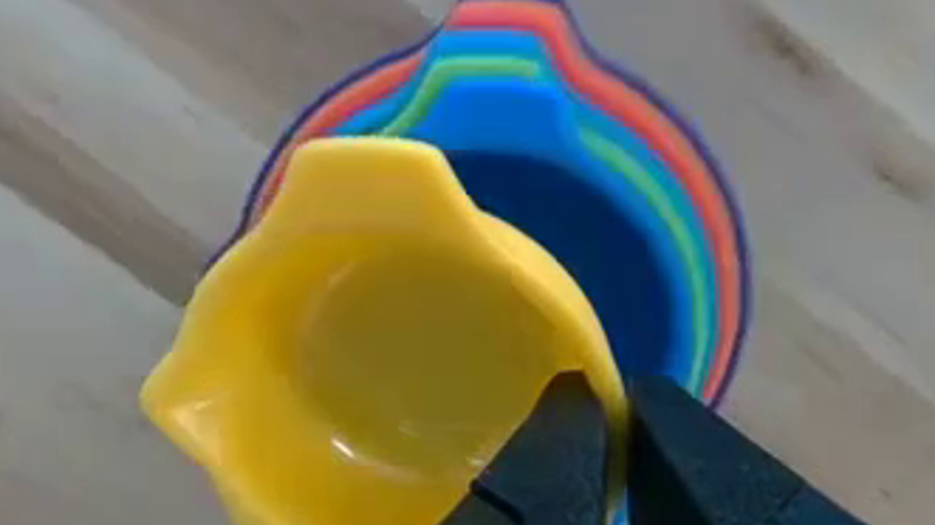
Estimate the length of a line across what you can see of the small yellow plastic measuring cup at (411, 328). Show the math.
Actual span ~ 5.0 cm
Endpoints: (210, 468), (535, 243)
Span in the image = sqrt((535 - 210)**2 + (468 - 243)**2) = 395 px
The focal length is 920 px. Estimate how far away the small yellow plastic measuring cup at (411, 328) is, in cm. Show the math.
Depth = focal length * actual span / span in the image = 920 * 5.0 / 395 = 11.6 cm
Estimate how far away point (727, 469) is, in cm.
7.9
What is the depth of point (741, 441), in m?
0.085
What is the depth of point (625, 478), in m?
0.093
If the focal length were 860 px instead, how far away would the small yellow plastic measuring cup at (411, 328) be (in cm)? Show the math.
Depth = focal length * actual span / span in the image = 860 * 5.0 / 395 = 10.9 cm
